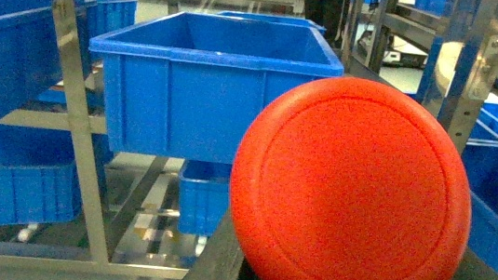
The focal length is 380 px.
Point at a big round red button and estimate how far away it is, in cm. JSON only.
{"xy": [350, 196], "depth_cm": 6.3}
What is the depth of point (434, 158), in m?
0.064
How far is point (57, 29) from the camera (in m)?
0.629
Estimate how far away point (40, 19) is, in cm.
71.9
